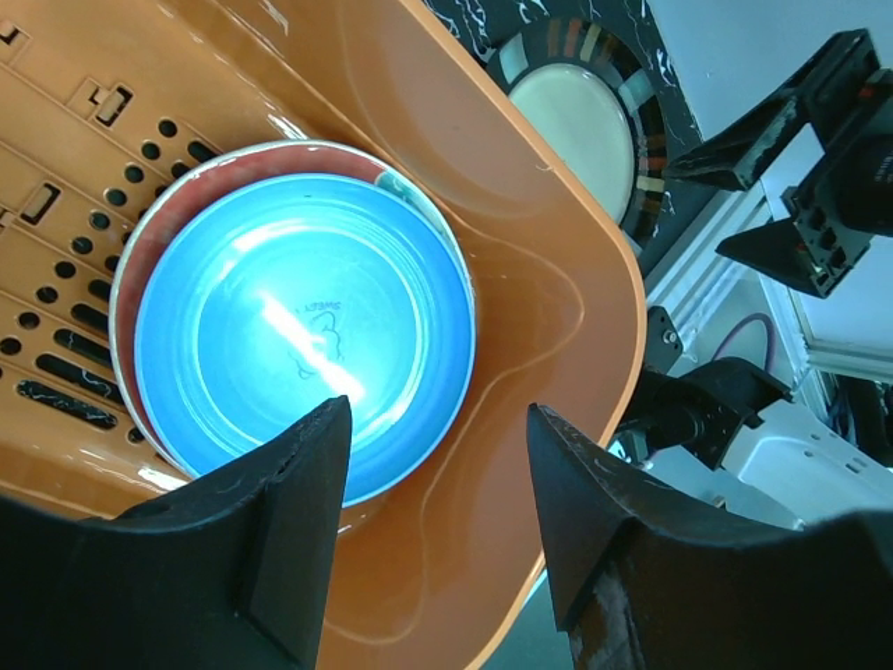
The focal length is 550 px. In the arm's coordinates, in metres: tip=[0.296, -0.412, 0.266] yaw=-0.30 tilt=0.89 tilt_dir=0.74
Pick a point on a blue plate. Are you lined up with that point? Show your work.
Blue plate: pixel (300, 349)
Going straight down, the gripper lands at: (261, 331)
Error right in the picture ≈ 0.023 m
Error up in the picture ≈ -0.012 m
Picture right, in the arm's axes = (cos(yaw), sin(yaw)) = (cos(-0.30), sin(-0.30)) = (0.955, -0.296)
Picture up, in the arm's axes = (-sin(yaw), cos(yaw)) = (0.296, 0.955)
Move = error right · picture right + error up · picture up = 0.023 · (0.955, -0.296) + (-0.012) · (0.296, 0.955) = (0.018, -0.018) m
New position = tip + move = (0.296, -0.412) + (0.018, -0.018) = (0.314, -0.430) m
Distance to move = √(0.018² + (-0.018)²) = 0.025 m
Lined up (within 0.02 m)? 0.025 ≥ 0.02, so no
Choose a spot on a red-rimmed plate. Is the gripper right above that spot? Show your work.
Red-rimmed plate: pixel (133, 293)
Going straight down, the gripper lands at: (261, 331)
Error right in the picture ≈ -0.065 m
Error up in the picture ≈ 0.024 m
Picture right, in the arm's axes = (cos(yaw), sin(yaw)) = (cos(-0.30), sin(-0.30)) = (0.955, -0.296)
Picture up, in the arm's axes = (-sin(yaw), cos(yaw)) = (0.296, 0.955)
Move = error right · picture right + error up · picture up = -0.065 · (0.955, -0.296) + 0.024 · (0.296, 0.955) = (-0.055, 0.042) m
New position = tip + move = (0.296, -0.412) + (-0.055, 0.042) = (0.241, -0.370) m
Distance to move = √((-0.055)² + 0.042²) = 0.069 m
Lined up (within 0.02 m)? 0.069 ≥ 0.02, so no
